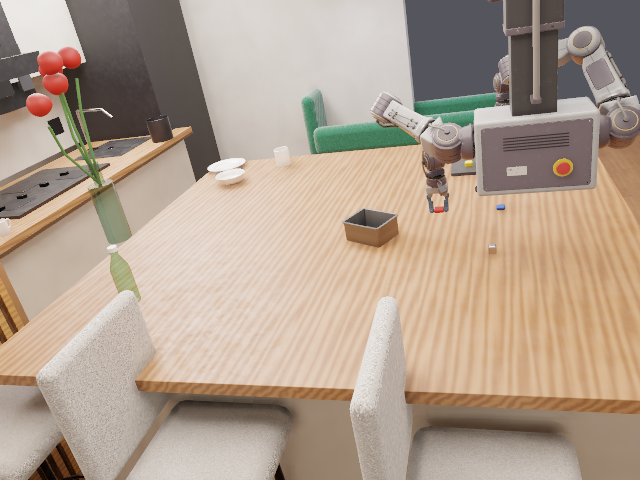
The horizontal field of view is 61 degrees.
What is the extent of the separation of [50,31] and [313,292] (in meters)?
3.393

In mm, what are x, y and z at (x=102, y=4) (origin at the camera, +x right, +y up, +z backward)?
(-1632, 1767, -4057)

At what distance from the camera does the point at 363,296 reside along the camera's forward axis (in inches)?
66.54

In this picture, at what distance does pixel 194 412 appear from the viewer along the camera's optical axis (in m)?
1.613

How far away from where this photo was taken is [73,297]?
203.2 cm

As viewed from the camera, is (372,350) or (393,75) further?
(393,75)

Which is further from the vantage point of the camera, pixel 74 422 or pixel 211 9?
pixel 211 9

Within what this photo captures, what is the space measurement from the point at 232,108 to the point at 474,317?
415.3cm

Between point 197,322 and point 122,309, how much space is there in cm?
30.0

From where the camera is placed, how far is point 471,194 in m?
2.254

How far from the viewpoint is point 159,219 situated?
2632 millimetres

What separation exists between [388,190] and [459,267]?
787mm

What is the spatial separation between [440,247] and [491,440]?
72.6 centimetres

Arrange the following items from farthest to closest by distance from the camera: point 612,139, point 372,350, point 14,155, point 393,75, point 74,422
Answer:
point 393,75
point 14,155
point 612,139
point 74,422
point 372,350

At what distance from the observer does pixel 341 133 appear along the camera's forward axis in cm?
451.9

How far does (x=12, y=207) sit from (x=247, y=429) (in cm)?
241.0

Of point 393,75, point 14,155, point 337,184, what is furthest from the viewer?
point 393,75

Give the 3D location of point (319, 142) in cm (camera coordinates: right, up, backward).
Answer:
(-0.4, 83.0, -460.1)

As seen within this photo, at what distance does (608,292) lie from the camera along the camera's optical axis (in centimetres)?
149.2

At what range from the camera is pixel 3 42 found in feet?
10.629

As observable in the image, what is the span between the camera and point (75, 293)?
206.0cm

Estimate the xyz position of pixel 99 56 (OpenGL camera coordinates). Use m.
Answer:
(-1.736, 1.445, -4.259)

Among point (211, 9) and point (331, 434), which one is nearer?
point (331, 434)
